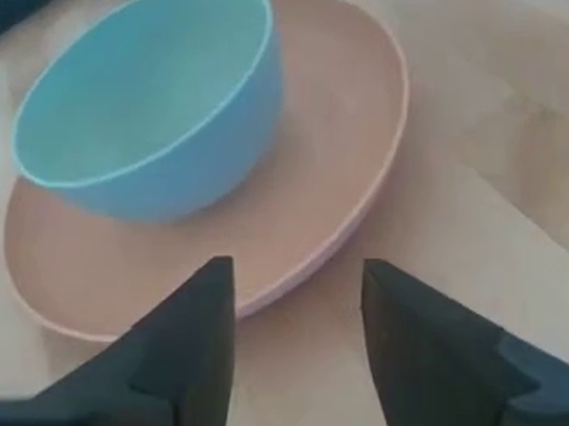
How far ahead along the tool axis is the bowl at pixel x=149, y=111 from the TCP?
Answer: 245 mm
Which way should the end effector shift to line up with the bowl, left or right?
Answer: left
